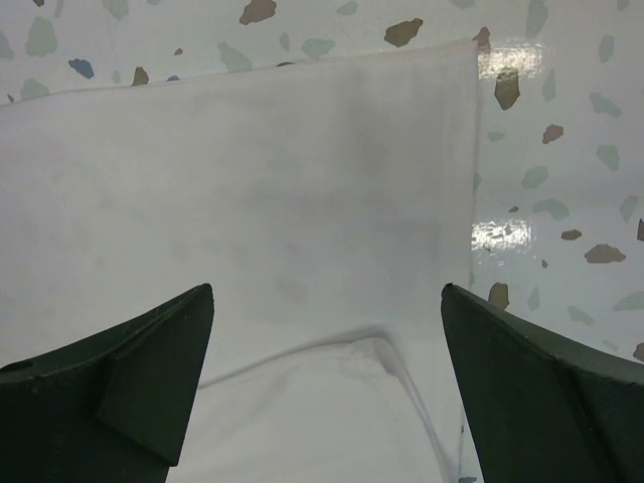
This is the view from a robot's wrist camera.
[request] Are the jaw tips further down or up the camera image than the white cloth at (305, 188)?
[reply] In the camera image, the jaw tips appear further down.
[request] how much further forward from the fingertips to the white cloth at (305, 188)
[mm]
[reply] Around 95 mm to go.
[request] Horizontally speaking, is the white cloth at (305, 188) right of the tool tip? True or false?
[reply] false
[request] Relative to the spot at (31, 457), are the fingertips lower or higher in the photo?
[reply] The fingertips are higher in the photo.
